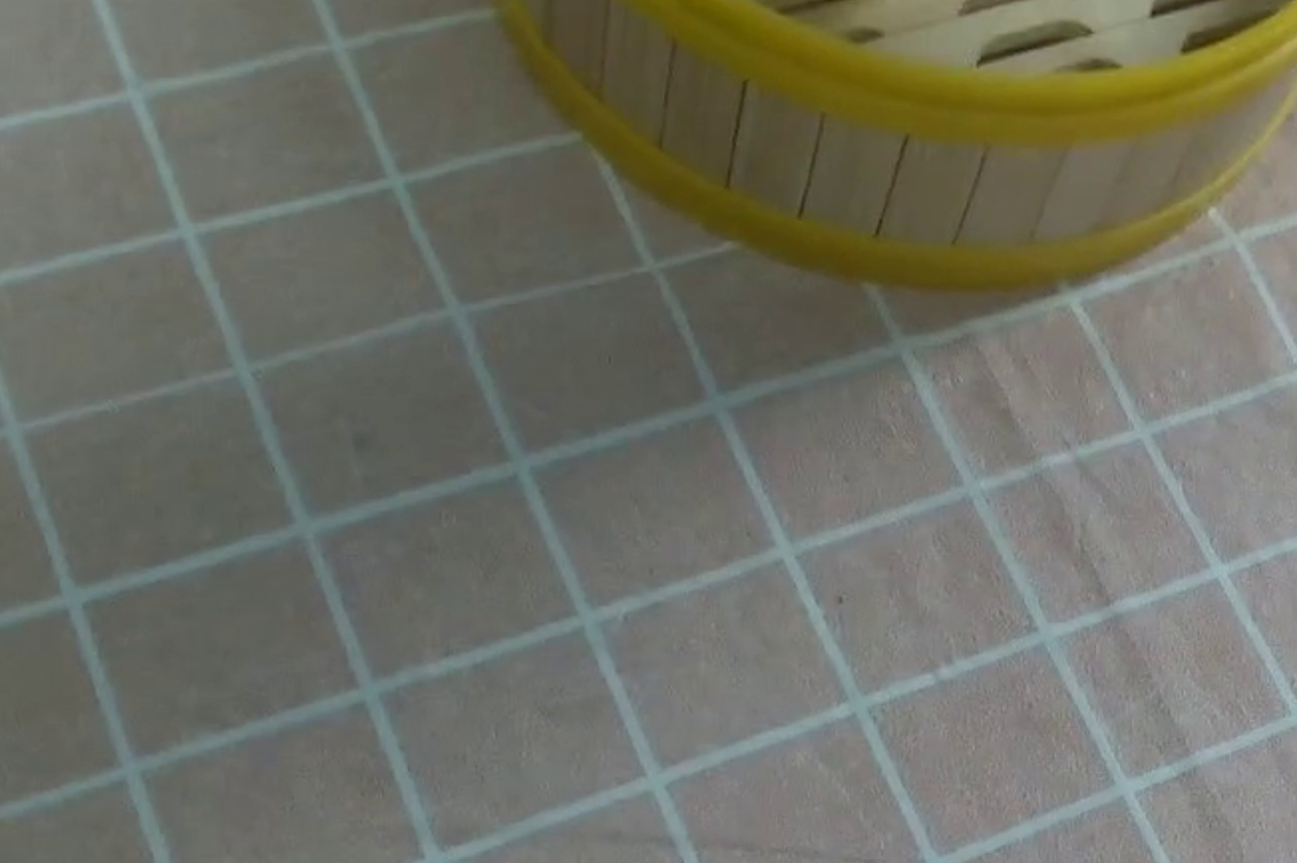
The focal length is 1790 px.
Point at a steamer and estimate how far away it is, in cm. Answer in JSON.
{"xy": [983, 175], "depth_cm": 39.8}
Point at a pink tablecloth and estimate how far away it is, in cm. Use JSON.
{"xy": [824, 792], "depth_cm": 39.4}
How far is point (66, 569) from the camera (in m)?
0.377
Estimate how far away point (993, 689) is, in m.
0.412
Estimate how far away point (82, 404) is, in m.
0.391
